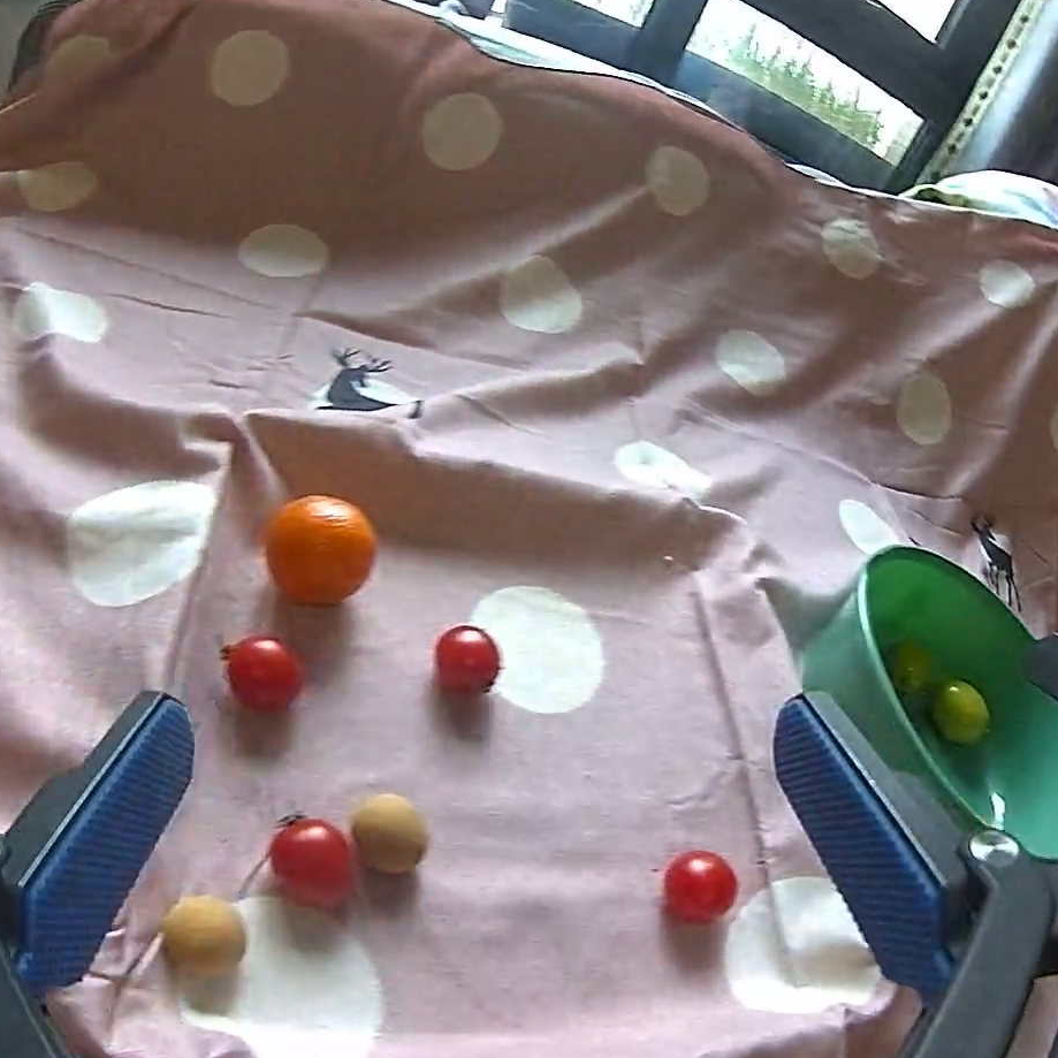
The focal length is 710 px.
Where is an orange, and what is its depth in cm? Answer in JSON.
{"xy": [319, 542], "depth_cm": 27.7}
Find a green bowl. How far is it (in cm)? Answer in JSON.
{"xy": [1029, 782], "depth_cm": 31.1}
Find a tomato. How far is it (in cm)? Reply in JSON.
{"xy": [697, 885], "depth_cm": 23.2}
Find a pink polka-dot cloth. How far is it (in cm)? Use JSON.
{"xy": [626, 381], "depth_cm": 50.9}
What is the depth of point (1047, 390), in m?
0.56
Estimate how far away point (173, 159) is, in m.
0.48
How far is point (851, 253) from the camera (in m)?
0.61
